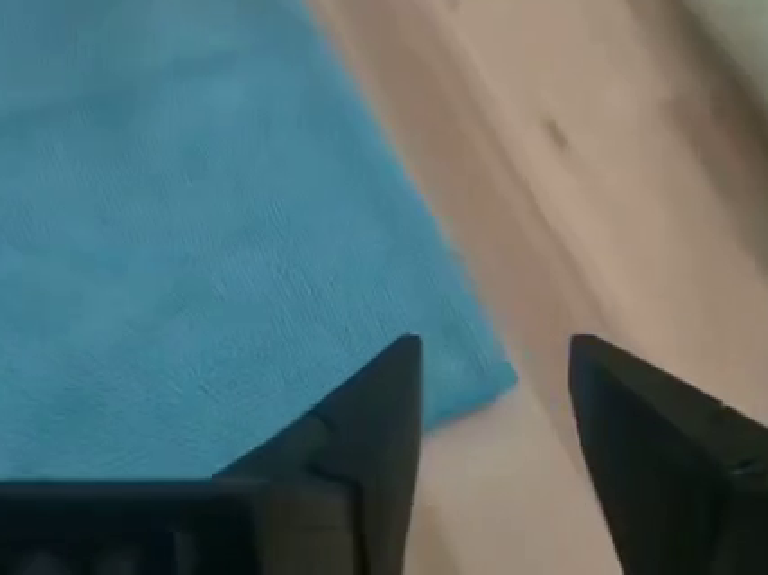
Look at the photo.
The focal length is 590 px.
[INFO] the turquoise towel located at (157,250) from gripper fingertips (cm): 12.1
